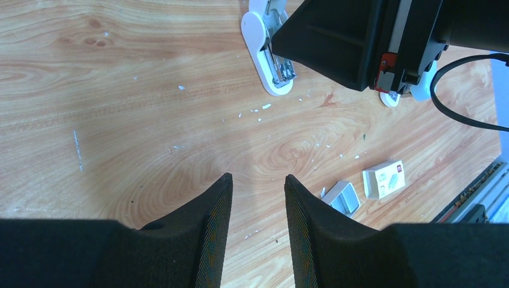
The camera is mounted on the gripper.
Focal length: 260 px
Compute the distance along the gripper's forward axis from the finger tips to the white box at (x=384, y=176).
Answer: ~7.3cm
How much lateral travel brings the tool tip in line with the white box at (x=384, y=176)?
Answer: 13.3cm right
